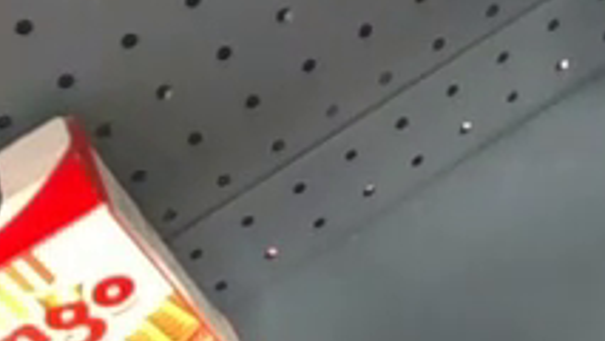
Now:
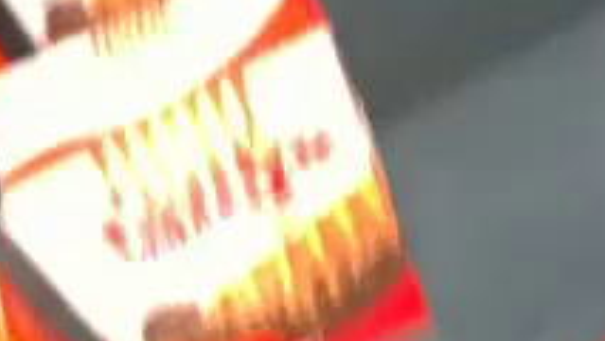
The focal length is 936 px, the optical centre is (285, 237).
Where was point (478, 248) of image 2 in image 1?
out of view
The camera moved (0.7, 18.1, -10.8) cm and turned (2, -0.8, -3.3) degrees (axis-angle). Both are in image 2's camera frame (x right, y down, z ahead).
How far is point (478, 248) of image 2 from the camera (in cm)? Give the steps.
Match in image 1: out of view, so can't triangulate
Depth by eye ~ 36.1 cm
